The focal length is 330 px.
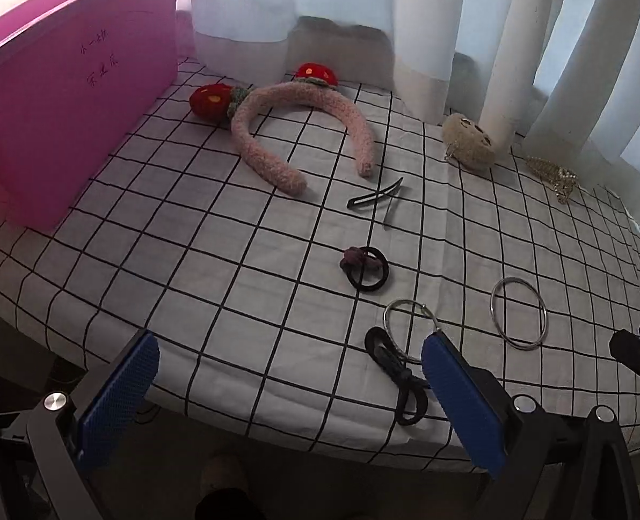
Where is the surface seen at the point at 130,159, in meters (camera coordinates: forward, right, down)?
(0.296, -0.200, -0.106)

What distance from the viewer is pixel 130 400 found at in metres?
0.081

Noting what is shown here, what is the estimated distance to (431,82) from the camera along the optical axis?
0.339 meters

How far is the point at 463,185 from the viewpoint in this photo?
0.338 meters

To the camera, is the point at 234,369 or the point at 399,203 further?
the point at 399,203

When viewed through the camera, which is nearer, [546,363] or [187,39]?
[546,363]

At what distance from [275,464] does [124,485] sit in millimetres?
452

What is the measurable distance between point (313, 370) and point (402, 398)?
6.5cm

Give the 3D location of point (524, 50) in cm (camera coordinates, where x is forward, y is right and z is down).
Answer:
(24.3, 22.2, -21.3)

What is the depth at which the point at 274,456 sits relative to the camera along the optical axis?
784mm

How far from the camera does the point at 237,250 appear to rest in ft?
0.848

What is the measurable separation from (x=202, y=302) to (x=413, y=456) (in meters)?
0.197

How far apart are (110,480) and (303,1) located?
1.192 m

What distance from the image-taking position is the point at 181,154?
307 millimetres

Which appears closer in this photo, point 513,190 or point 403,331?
point 403,331

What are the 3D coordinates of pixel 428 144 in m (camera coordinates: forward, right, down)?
(0.364, 0.133, -0.136)

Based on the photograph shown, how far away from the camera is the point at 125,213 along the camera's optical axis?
0.261 metres

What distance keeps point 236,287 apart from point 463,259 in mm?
201

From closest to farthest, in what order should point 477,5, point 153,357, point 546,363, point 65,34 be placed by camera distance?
point 153,357, point 65,34, point 546,363, point 477,5

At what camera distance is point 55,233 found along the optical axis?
0.239m

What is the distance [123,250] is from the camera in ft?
0.794

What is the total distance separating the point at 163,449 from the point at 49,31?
3.138 feet

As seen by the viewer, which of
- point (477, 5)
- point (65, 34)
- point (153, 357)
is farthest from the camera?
point (477, 5)
